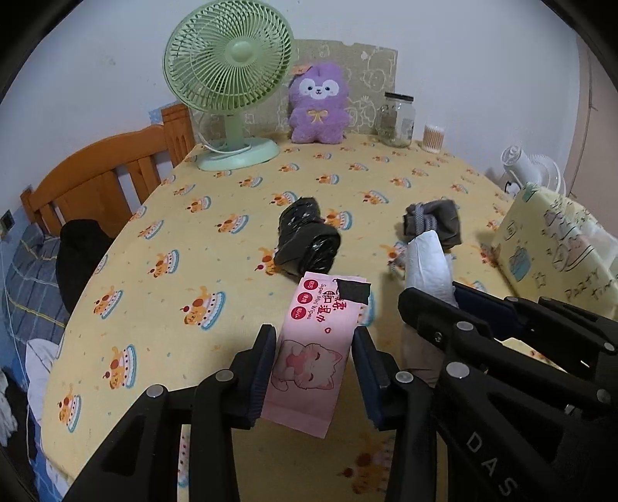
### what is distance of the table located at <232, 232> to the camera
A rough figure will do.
24cm

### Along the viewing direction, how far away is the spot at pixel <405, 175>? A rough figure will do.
37cm

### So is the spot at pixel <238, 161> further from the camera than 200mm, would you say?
yep

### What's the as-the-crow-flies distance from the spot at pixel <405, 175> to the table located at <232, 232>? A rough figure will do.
30cm

